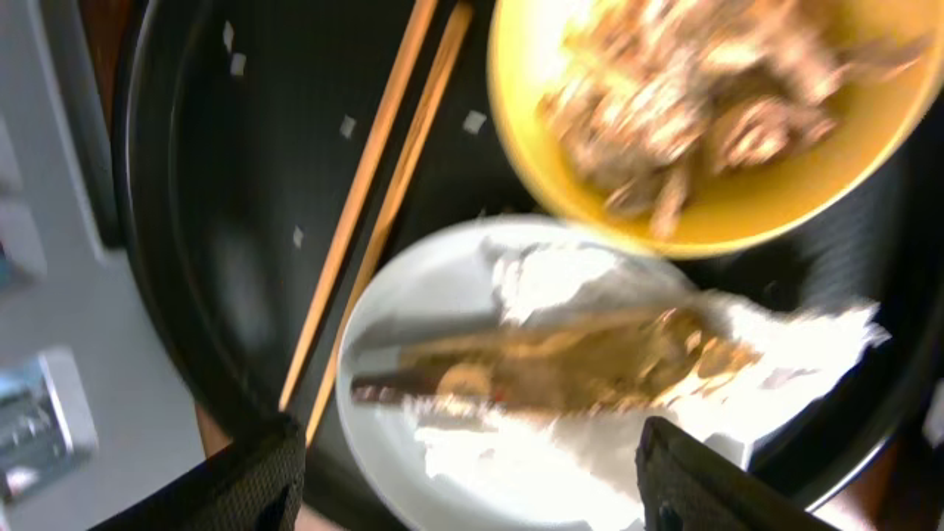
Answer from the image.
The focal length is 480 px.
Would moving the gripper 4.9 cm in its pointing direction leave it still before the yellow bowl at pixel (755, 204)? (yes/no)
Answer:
Yes.
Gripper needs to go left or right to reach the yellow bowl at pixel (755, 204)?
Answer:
Right.
